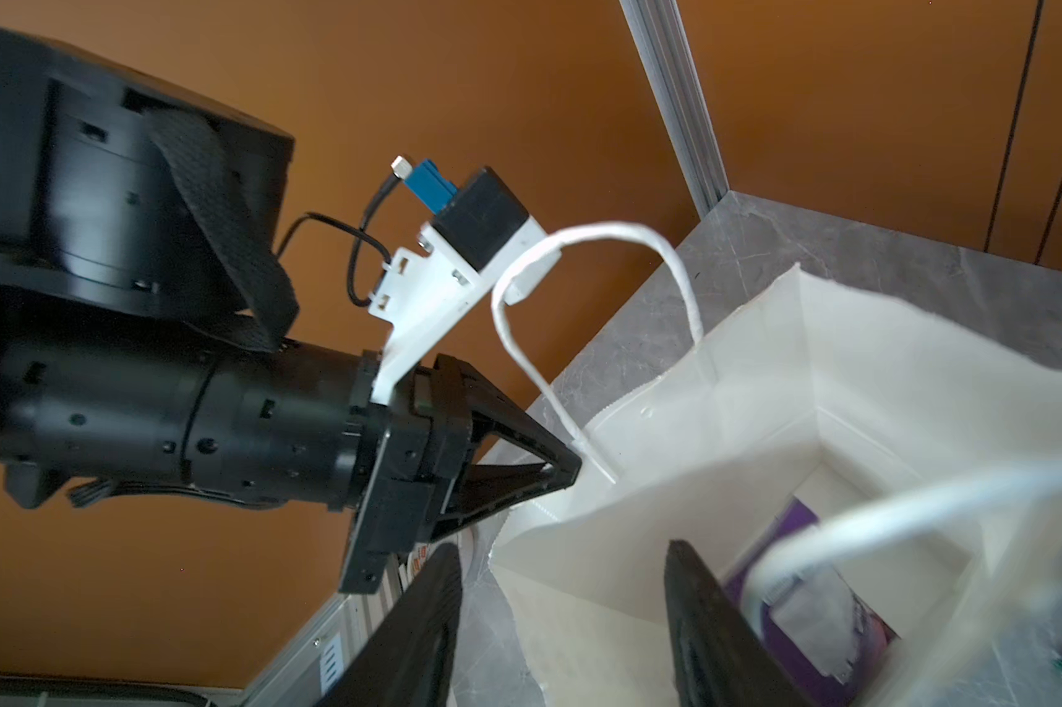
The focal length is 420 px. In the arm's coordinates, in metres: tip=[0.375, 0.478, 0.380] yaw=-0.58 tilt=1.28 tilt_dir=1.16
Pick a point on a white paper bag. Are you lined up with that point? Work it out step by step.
White paper bag: pixel (759, 440)
Where the gripper would land if it went straight down: (790, 695)
Gap right in the picture ≈ 0.044 m (measured in the arm's xy plane; from this camera angle, the point appears left of the landing spot)
Gap up in the picture ≈ 0.113 m
Picture right, in the arm's axes = (cos(yaw), sin(yaw)) = (cos(-0.58), sin(-0.58)) = (0.836, -0.548)
Picture up, in the arm's axes = (-sin(yaw), cos(yaw)) = (0.548, 0.836)
Move = gap right · picture right + gap up · picture up = 0.044 · (0.836, -0.548) + 0.113 · (0.548, 0.836) = (0.099, 0.070) m
New position = tip + move = (0.375, 0.478) + (0.099, 0.070) = (0.474, 0.548) m
Length of the move = √(0.099² + 0.070²) = 0.121 m
Lined up (within 0.02 m)? 0.121 ≥ 0.02, so no
